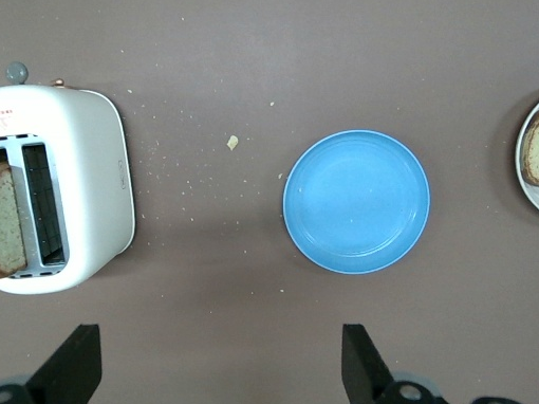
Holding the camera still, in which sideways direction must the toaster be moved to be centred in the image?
Right
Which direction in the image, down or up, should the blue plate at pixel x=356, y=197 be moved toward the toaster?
Up
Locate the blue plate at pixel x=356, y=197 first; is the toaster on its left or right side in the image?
Left
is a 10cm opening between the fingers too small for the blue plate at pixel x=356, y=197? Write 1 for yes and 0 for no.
1
